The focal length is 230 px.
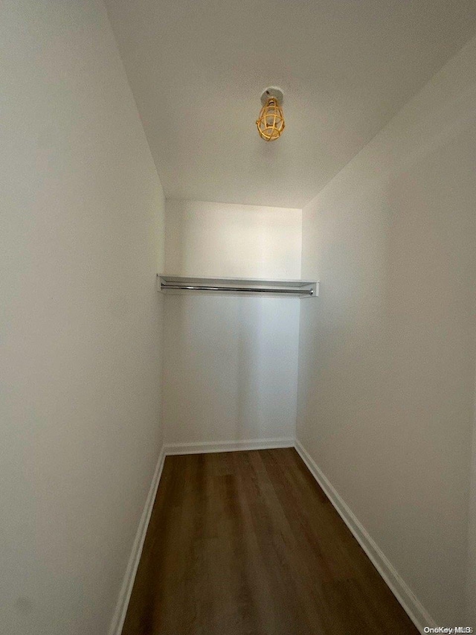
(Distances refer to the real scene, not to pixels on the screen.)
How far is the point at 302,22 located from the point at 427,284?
1082mm

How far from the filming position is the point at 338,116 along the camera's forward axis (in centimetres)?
120

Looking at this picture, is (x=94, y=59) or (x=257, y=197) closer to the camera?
(x=94, y=59)

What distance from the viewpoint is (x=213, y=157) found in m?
1.55

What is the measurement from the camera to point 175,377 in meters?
2.16

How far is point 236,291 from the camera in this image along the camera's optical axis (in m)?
2.09

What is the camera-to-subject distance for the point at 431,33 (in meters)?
0.82

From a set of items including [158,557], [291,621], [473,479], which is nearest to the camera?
[473,479]

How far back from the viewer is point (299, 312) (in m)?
2.32

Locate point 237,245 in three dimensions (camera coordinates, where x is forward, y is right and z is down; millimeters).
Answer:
(2225, -4, -700)

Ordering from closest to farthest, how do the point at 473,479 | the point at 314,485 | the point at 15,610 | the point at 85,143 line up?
the point at 15,610 < the point at 85,143 < the point at 473,479 < the point at 314,485

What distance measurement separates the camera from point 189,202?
2.16 m

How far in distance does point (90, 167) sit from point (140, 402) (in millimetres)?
1134

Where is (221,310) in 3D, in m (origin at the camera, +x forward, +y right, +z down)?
(2.19, -0.16, -0.07)

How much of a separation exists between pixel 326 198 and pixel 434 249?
114cm

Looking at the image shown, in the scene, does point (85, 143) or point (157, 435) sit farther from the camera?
point (157, 435)

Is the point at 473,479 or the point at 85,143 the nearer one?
the point at 85,143

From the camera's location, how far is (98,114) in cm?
75

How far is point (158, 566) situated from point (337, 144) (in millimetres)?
2576

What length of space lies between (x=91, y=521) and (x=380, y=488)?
133 cm

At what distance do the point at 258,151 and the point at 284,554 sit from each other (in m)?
2.39

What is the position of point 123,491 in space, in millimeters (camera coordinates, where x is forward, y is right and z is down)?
(1047, -521, 794)

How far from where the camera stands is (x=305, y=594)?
3.59ft
